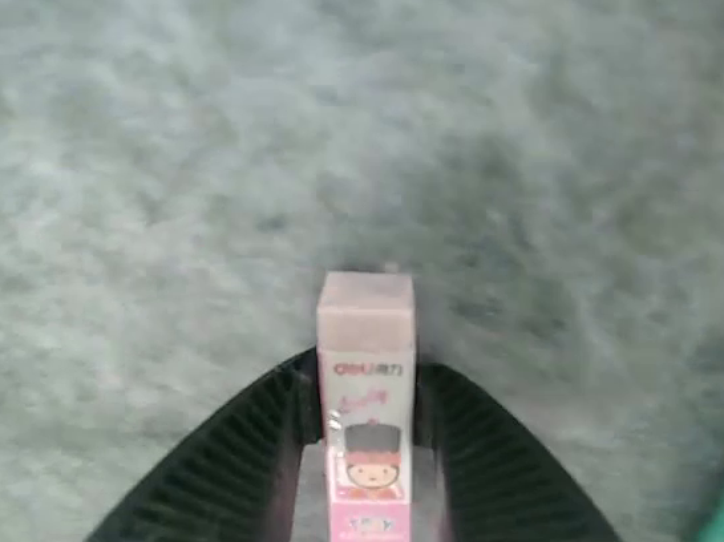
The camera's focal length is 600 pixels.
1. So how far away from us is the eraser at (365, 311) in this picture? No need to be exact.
11 centimeters
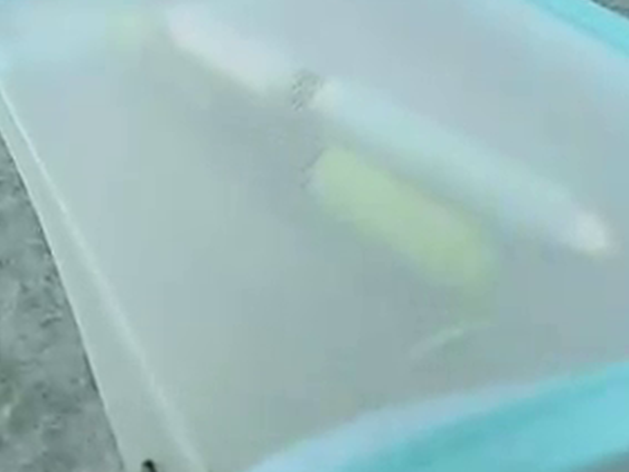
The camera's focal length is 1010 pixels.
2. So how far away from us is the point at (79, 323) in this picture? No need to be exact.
20 centimeters
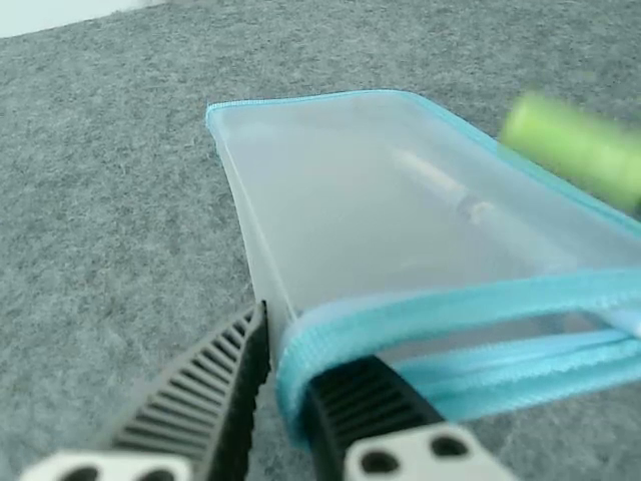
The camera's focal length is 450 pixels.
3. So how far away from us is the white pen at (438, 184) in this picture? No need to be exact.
22 centimeters
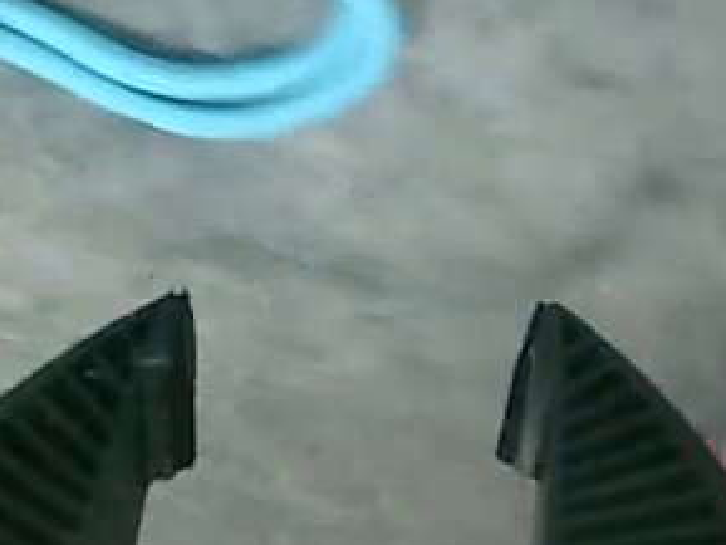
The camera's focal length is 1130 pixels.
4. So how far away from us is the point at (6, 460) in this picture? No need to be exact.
10 centimeters
